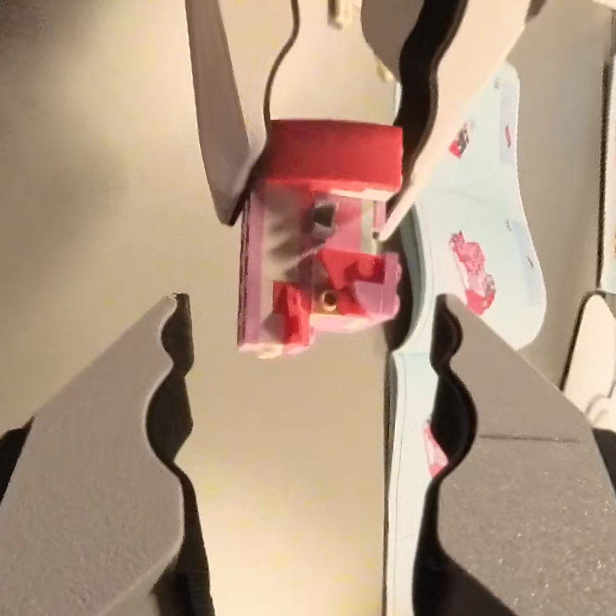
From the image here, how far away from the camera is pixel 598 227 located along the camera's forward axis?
0.495 meters

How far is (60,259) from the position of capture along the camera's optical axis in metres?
0.193

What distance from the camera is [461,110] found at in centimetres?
15.3

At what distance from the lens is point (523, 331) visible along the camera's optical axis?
36.4 centimetres

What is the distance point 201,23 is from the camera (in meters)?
0.129

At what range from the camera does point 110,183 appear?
0.206 meters

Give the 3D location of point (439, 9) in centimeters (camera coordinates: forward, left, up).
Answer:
(14.6, -3.2, 7.1)

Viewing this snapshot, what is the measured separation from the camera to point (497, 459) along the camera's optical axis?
0.276 feet

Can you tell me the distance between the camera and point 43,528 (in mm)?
74

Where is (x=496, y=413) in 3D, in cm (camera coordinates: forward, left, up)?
(9.4, -3.1, -1.8)

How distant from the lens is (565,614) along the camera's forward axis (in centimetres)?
6.2
